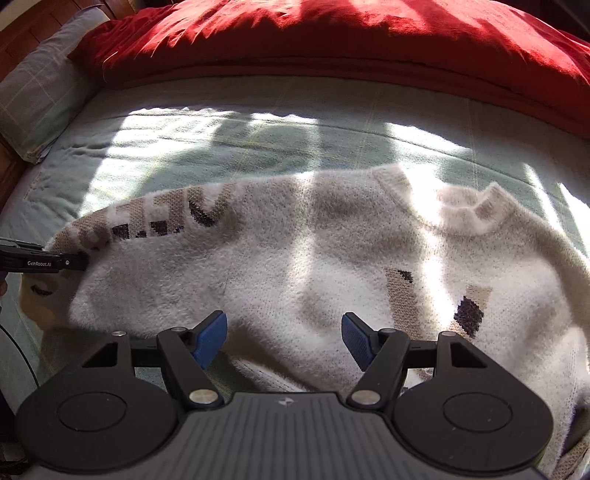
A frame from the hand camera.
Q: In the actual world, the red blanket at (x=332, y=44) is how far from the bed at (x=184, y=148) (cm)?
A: That's roughly 31.8cm.
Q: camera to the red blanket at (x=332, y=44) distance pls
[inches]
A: About 15.0in.
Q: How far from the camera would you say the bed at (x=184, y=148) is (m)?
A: The bed at (x=184, y=148) sits about 0.403m away.
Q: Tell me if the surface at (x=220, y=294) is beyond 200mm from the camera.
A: Yes
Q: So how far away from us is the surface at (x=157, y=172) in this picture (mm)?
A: The camera is 391mm from the surface at (x=157, y=172).
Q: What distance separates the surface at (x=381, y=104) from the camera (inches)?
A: That's 14.3in.
